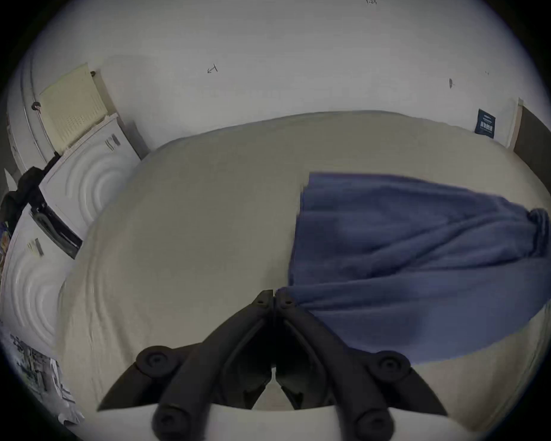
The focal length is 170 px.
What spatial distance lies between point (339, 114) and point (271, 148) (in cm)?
30.5

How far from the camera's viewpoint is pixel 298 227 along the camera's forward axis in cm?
19.5

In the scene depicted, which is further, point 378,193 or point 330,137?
point 330,137

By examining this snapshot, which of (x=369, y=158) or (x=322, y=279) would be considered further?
(x=369, y=158)

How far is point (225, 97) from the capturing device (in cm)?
56.3

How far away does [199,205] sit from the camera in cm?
27.1

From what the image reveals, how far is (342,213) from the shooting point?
19.6 centimetres

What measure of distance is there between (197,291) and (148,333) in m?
0.096

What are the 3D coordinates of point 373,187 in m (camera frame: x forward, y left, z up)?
(0.209, -0.138, 0.046)

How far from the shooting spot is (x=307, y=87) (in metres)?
0.488

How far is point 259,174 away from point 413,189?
9.98 inches

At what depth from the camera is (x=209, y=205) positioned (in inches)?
10.34

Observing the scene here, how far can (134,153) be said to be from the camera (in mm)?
691

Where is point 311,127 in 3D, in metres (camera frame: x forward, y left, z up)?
(0.407, -0.098, 0.253)

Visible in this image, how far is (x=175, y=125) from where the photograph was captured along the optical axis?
68.3cm

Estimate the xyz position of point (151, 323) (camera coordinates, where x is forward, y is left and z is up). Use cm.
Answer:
(14.7, 15.4, -12.7)

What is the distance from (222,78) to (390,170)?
2.251 ft

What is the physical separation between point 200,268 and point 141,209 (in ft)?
0.921

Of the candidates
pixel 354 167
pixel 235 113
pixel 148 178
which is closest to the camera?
pixel 354 167

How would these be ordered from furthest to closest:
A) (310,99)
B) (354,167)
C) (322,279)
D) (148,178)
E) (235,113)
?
(235,113) → (310,99) → (148,178) → (354,167) → (322,279)

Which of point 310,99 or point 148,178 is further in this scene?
point 310,99

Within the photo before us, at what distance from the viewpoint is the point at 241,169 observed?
318mm

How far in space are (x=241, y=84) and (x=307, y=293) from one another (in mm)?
722
